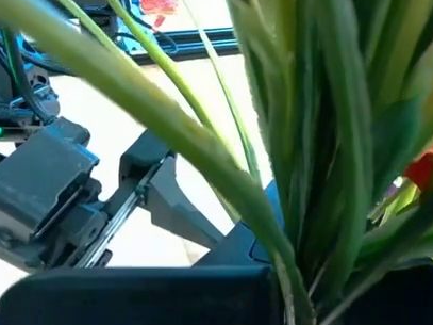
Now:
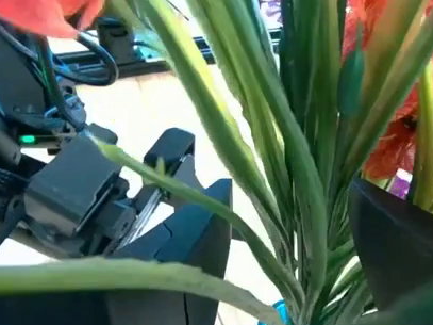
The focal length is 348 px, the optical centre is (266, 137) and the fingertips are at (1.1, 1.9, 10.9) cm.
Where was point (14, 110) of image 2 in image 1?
out of view
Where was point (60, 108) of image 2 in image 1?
[27, 98]
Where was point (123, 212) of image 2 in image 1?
[92, 217]
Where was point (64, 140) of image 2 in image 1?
[33, 133]
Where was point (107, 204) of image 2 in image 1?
[75, 207]
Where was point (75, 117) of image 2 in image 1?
[43, 109]
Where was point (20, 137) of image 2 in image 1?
out of view
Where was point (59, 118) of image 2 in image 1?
[26, 109]
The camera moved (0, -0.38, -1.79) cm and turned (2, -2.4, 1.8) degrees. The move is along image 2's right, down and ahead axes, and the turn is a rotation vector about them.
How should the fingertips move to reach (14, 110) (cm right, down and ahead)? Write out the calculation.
Match in image 1: out of view, so can't triangulate
Depth by eye ≈ 24.7 cm
Right of the camera ≈ -18.1 cm
Down from the camera ≈ -1.9 cm
Offset = (right, down, depth) - fingertips = (-18.1, -1.9, 24.7) - (1.1, 1.9, 10.9) = (-19.2, -3.8, 13.8) cm
Between the fingers? no
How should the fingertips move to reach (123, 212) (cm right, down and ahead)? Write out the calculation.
Match in image 1: (92, 217)
Lens distortion: too large to triangulate
Depth by eye ≈ 22.8 cm
Right of the camera = (x - centre x) * depth / focal length = (123 - 266) * 22.8 / 348 = -9.4 cm
Down from the camera = (y - centre y) * depth / focal length = (212 - 137) * 22.8 / 348 = 4.9 cm
Offset = (right, down, depth) - fingertips = (-9.4, 4.9, 22.8) - (1.1, 1.9, 10.9) = (-10.5, 3.0, 11.9) cm
Between the fingers? no
